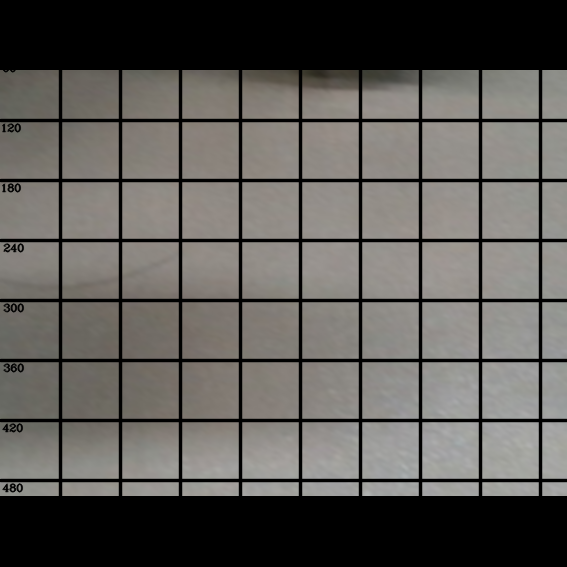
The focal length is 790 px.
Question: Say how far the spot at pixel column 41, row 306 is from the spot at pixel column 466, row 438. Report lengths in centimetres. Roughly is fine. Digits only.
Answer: 9

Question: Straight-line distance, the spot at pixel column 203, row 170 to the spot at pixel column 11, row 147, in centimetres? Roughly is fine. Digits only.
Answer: 4

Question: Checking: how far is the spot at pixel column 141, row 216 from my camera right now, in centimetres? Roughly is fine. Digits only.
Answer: 16

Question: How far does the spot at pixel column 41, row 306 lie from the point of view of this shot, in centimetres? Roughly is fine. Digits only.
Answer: 15

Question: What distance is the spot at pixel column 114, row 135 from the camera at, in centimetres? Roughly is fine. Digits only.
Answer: 16

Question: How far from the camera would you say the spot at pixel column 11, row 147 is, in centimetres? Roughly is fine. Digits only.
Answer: 16

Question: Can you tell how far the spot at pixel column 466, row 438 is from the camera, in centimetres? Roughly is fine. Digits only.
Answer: 16

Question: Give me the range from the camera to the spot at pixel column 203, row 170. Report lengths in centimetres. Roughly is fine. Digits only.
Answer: 16

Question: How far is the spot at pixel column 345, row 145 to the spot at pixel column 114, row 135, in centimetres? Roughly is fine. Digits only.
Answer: 5

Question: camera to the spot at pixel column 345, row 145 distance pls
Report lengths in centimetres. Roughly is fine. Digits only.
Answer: 17

